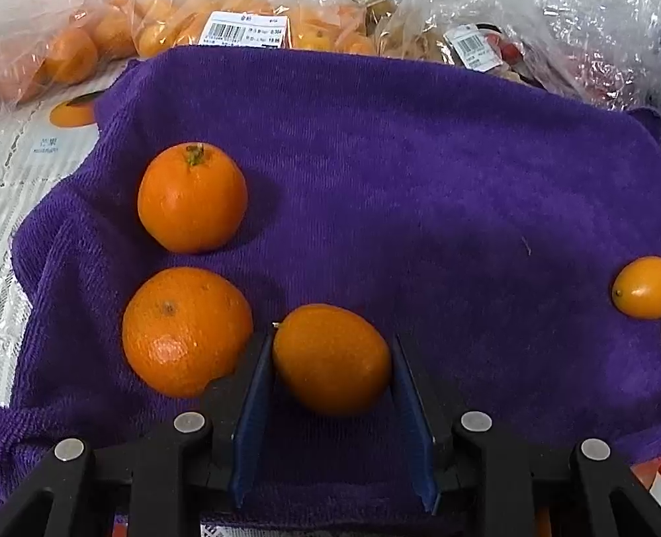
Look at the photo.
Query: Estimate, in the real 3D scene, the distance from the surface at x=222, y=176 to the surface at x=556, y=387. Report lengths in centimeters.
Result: approximately 15.3 cm
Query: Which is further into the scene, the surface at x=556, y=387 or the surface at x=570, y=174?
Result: the surface at x=570, y=174
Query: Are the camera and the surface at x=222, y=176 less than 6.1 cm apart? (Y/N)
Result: N
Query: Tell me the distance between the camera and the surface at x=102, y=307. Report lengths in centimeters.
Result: approximately 11.8 cm
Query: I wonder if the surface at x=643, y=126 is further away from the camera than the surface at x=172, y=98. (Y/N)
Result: Y
